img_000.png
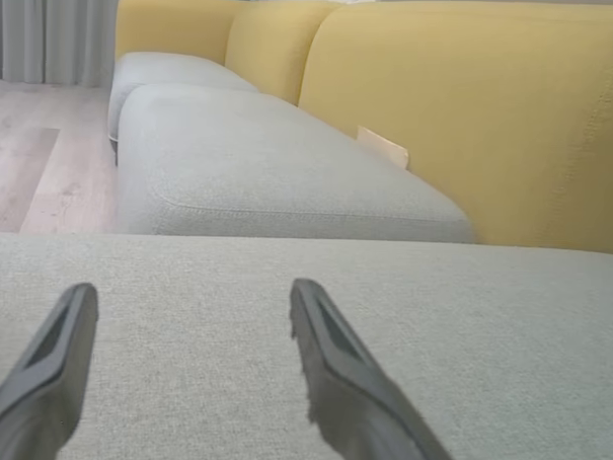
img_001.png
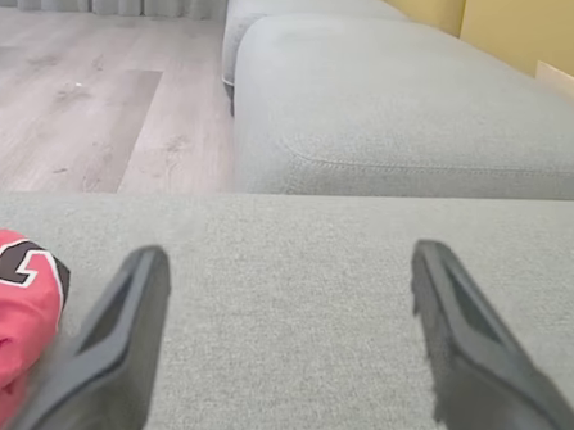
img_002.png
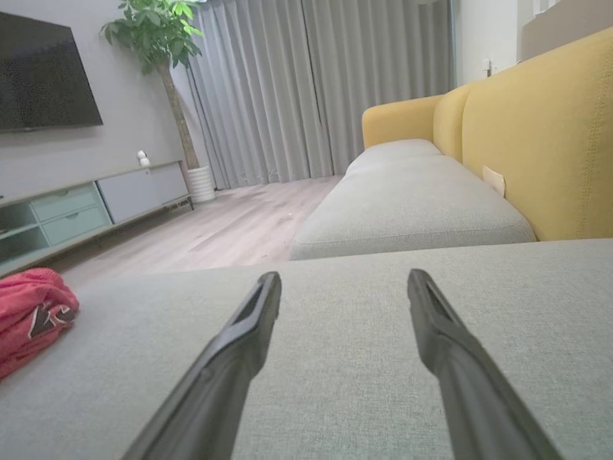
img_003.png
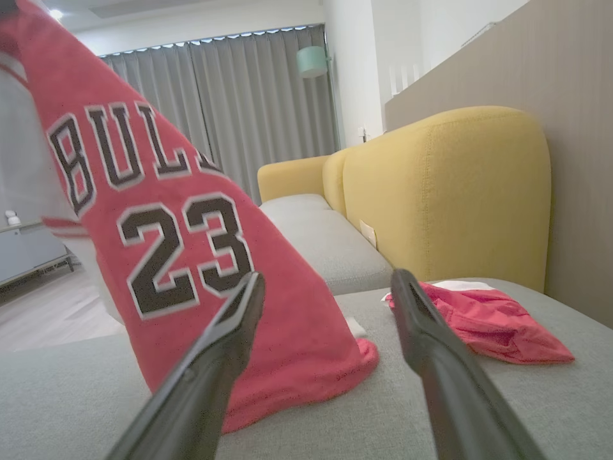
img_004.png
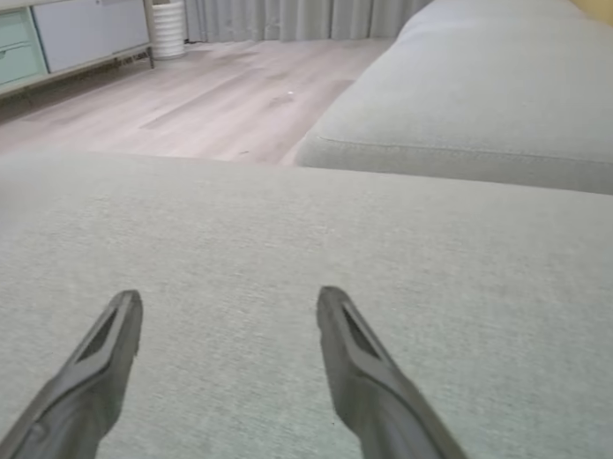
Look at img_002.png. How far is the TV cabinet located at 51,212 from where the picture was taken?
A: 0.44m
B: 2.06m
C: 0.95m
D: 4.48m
B
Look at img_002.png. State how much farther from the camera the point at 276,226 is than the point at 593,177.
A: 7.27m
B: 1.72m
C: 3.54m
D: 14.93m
B
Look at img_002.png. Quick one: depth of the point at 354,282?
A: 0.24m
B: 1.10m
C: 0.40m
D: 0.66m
C
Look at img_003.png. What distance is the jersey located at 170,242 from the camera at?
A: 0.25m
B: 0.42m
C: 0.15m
A
